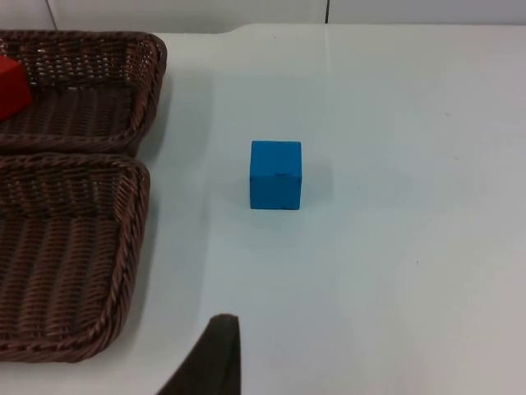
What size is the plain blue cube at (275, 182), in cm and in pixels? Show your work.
True size ≈ 6.6 cm
Edge pixels: (275, 141), (275, 209)
Size in the image = 209 − 141 = 68 px
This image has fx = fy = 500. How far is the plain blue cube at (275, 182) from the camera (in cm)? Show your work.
Depth = focal length × true size ÷ size in the image = 500 × 6.6 ÷ 68 = 48.5 cm
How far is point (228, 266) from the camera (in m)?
0.456
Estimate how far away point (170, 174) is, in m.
0.532
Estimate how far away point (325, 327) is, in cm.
41.7
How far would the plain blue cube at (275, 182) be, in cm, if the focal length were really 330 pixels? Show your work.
Depth = focal length × true size ÷ size in the image = 330 × 6.6 ÷ 68 = 32.0 cm
